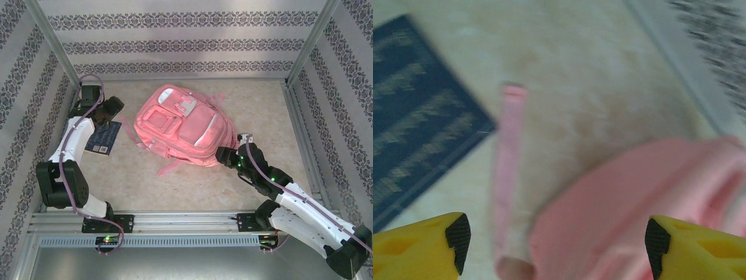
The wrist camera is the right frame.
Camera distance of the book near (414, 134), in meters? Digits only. 0.208
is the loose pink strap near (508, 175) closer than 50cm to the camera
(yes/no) Yes.
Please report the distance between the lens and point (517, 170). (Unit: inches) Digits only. 10.4
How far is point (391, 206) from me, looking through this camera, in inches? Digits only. 7.8
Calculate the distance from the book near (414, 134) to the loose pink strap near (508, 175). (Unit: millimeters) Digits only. 102
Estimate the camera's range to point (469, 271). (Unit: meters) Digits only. 0.235
